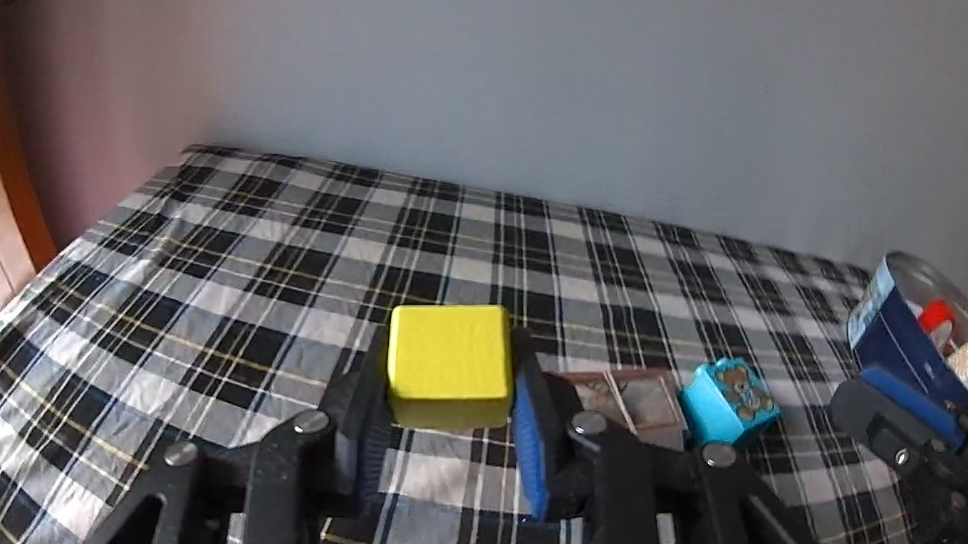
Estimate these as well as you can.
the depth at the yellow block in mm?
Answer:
about 100 millimetres
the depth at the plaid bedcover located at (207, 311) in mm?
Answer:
about 206 millimetres
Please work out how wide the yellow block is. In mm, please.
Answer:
about 29 millimetres
